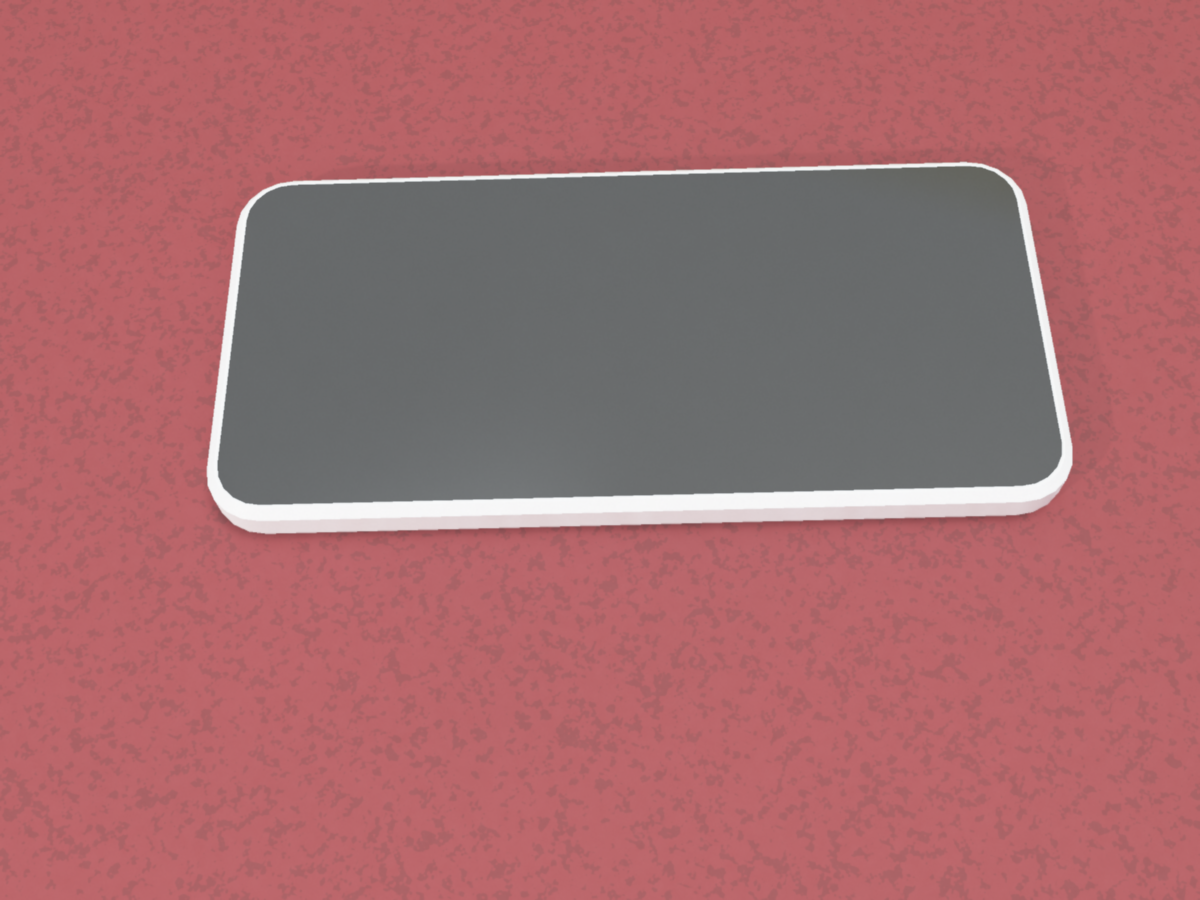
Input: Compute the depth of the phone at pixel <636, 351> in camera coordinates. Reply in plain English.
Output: Roughly 0.25 m from the viewpoint.
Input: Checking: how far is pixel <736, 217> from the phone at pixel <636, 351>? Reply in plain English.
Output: approx 0.03 m
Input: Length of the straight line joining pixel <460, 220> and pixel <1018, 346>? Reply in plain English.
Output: approx 0.10 m
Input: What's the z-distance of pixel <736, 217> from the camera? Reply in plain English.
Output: About 0.26 m from the camera.
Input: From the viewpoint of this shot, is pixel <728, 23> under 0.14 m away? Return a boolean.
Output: False
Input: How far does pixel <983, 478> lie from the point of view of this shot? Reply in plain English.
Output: That's 0.23 m.
